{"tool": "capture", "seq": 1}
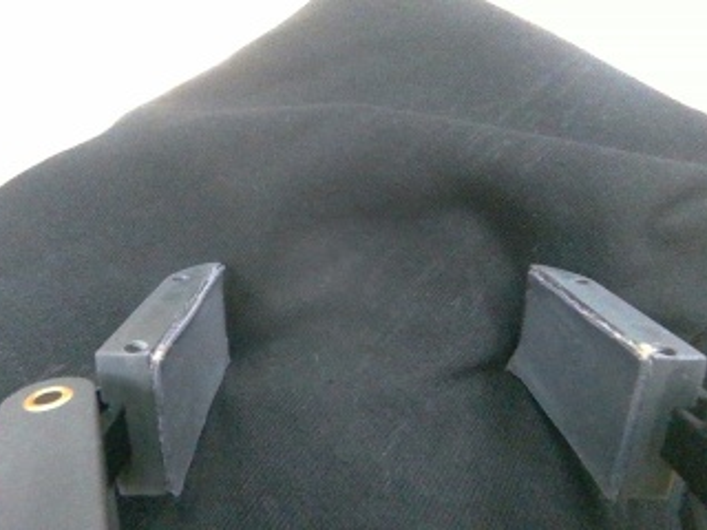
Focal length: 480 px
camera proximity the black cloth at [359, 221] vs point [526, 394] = point [526, 394]
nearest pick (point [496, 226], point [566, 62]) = point [496, 226]
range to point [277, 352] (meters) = 0.11
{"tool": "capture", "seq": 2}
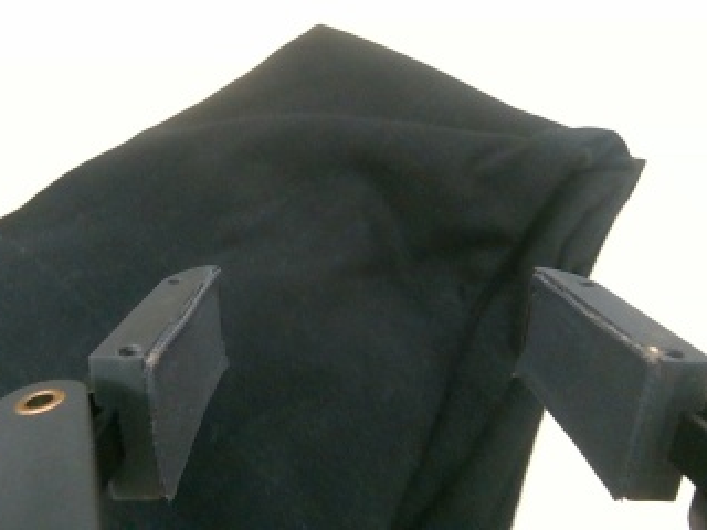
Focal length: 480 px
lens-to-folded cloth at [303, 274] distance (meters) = 0.14
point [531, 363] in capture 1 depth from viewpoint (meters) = 0.10
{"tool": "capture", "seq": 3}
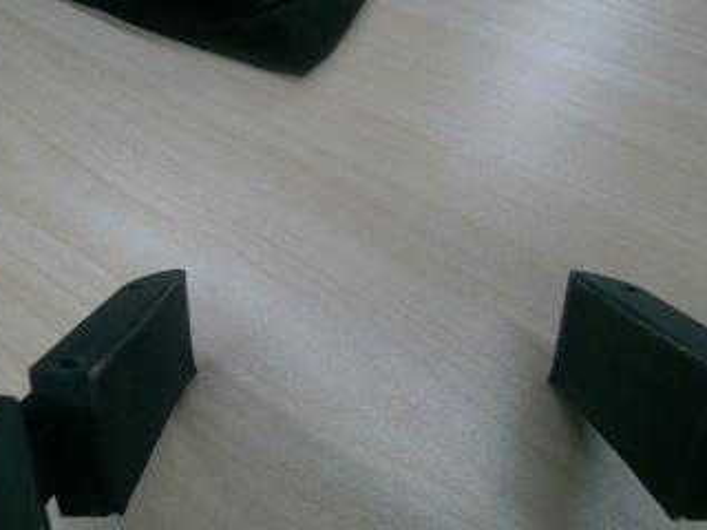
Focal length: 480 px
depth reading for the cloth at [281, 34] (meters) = 0.16
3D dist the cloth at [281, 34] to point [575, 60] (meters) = 0.10
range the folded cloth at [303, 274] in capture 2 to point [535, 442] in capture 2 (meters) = 0.07
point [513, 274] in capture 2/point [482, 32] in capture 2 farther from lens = point [482, 32] in capture 2
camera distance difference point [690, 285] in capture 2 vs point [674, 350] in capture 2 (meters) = 0.09
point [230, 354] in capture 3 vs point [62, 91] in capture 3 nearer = point [230, 354] in capture 3
